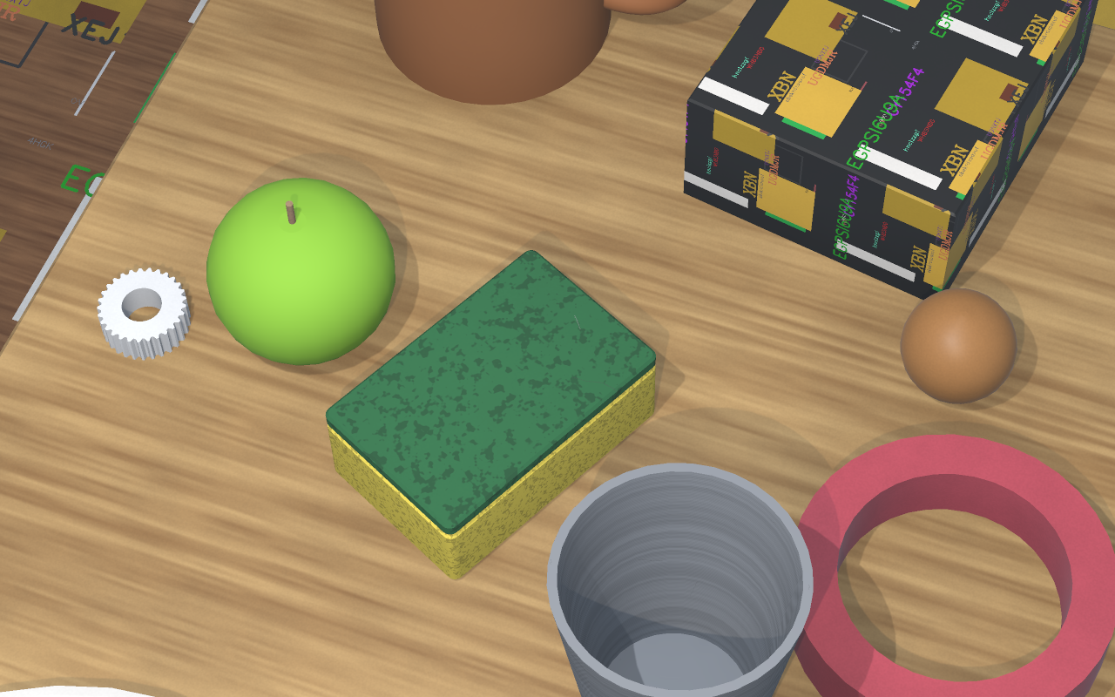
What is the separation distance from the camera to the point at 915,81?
912 mm

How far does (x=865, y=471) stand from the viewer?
2.836ft

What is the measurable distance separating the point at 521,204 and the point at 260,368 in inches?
4.56

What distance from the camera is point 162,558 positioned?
879mm

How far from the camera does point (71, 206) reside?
1.816 meters

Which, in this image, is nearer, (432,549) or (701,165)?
(432,549)

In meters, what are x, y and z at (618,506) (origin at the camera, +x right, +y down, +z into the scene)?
(0.019, 0.048, 0.795)

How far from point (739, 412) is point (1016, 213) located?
0.438ft

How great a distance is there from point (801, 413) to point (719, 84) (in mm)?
119

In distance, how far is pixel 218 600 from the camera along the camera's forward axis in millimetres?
870

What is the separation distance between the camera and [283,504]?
889mm

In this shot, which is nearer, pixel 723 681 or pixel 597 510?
pixel 597 510

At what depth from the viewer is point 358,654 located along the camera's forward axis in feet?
2.815

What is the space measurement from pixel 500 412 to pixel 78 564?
6.01 inches

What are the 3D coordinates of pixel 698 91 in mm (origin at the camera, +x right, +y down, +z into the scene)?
(49, -90, 912)

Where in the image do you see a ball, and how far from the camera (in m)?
(958, 346), 0.876 m

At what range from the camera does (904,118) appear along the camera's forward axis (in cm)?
90.3

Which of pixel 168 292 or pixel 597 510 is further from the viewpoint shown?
pixel 168 292
